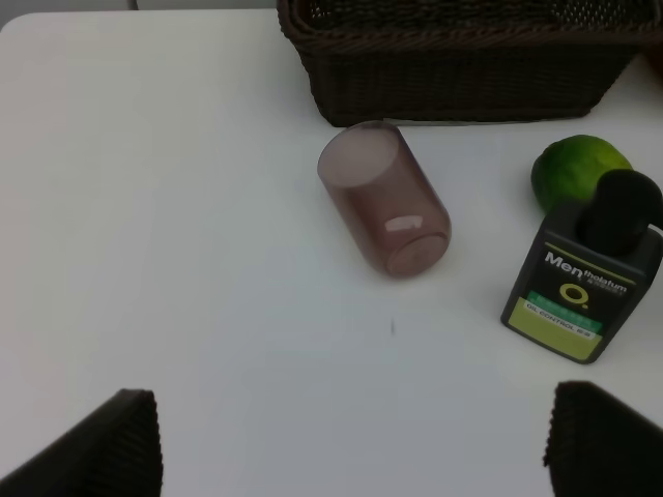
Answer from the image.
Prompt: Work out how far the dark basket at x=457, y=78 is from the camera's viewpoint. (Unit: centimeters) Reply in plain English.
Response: The dark basket at x=457, y=78 is at a depth of 48.5 cm.

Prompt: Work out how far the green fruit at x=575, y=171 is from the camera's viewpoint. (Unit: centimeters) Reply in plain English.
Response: The green fruit at x=575, y=171 is at a depth of 44.0 cm.

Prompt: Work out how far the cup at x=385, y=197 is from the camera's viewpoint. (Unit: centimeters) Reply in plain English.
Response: The cup at x=385, y=197 is at a depth of 40.9 cm.

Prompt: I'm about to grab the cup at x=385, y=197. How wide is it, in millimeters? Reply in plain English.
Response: The cup at x=385, y=197 is approximately 55 mm in width.

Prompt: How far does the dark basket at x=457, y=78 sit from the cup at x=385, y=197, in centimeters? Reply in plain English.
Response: The straight-line distance between the cup at x=385, y=197 and the dark basket at x=457, y=78 is 13.8 cm.

